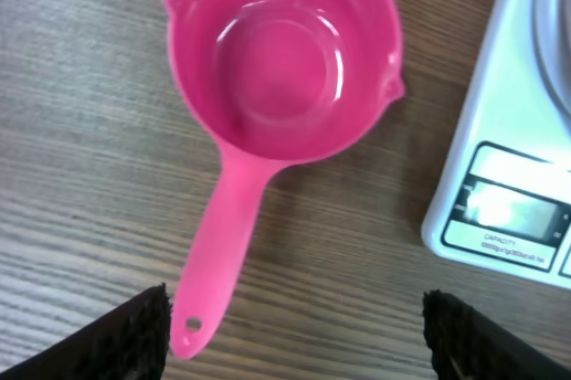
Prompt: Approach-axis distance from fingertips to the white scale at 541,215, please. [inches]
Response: 3.4 inches

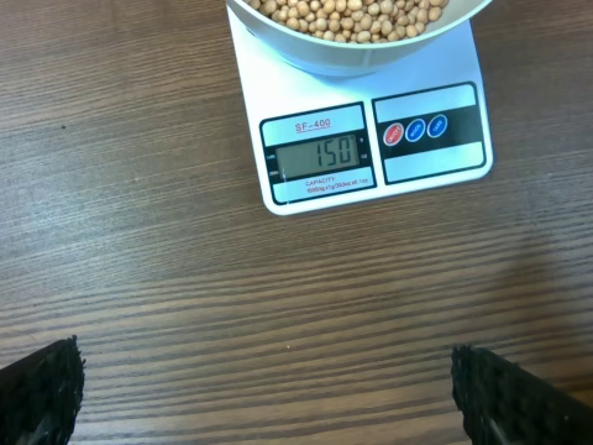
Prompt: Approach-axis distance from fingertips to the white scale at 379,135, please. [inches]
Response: 7.3 inches

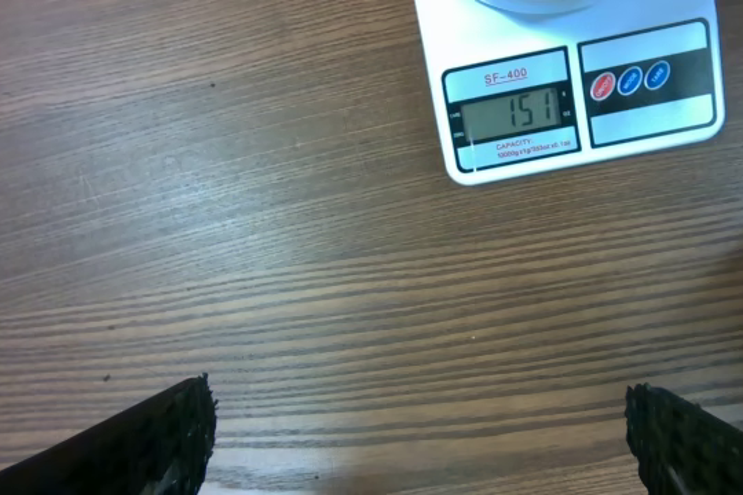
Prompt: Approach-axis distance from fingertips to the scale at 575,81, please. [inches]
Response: 7.1 inches

